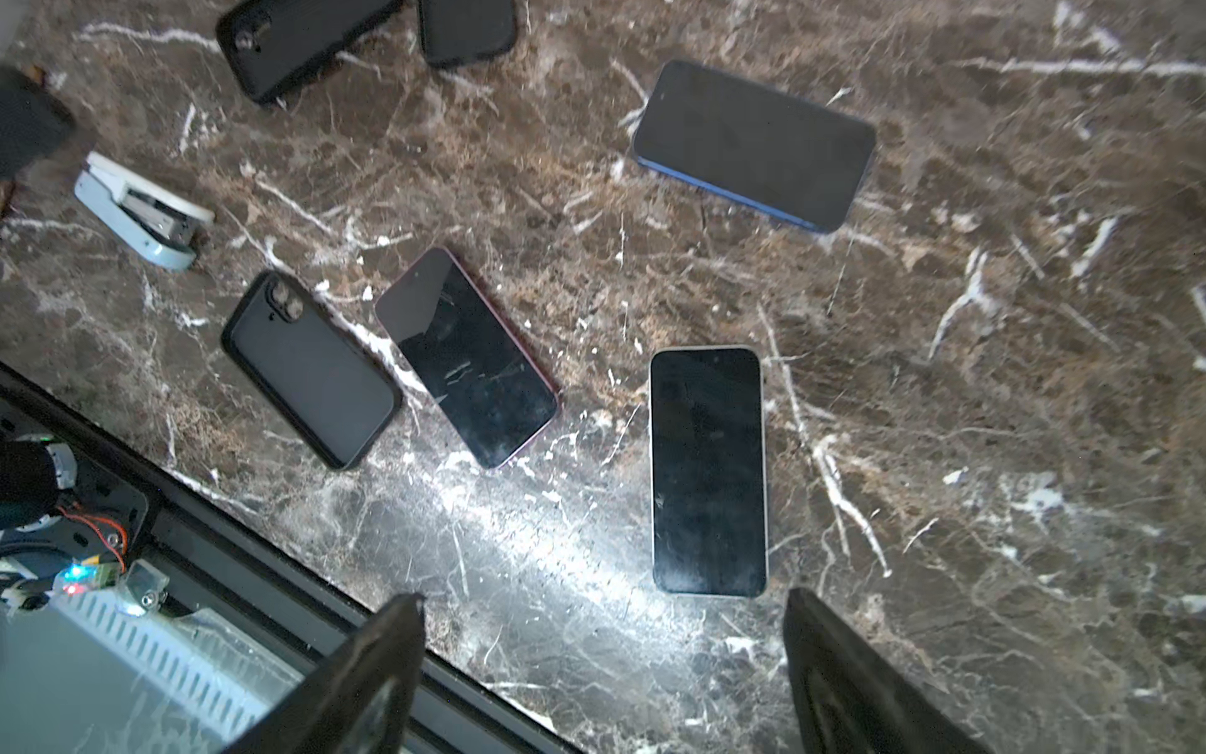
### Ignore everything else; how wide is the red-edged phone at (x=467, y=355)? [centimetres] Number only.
7.2

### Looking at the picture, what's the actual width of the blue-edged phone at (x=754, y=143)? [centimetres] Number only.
7.4

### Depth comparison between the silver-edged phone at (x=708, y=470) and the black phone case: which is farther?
black phone case

